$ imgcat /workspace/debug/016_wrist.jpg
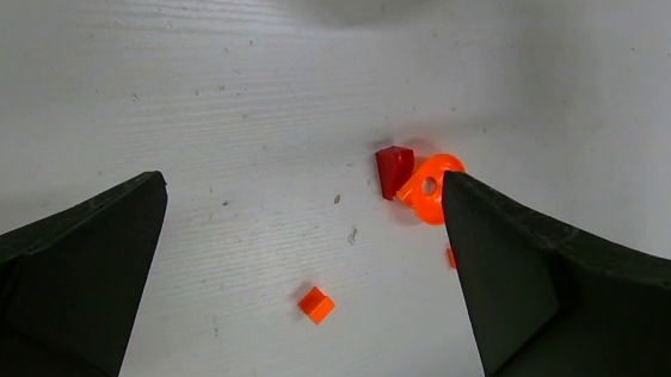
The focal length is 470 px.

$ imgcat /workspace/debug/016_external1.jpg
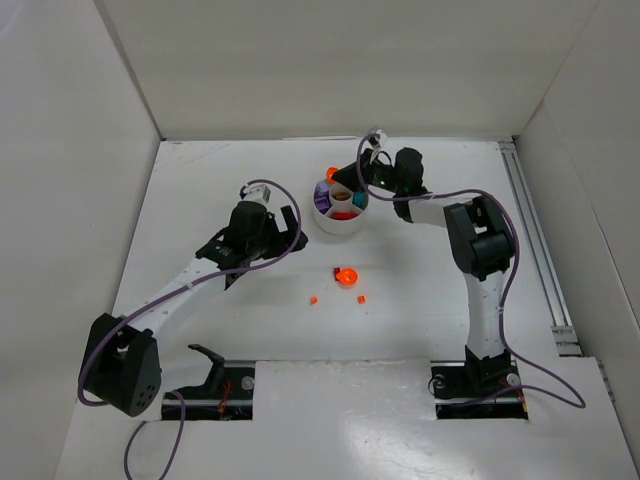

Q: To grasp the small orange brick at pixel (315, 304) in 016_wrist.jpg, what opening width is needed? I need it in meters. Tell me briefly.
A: The small orange brick at pixel (315, 304) in 016_wrist.jpg: about 0.018 metres.
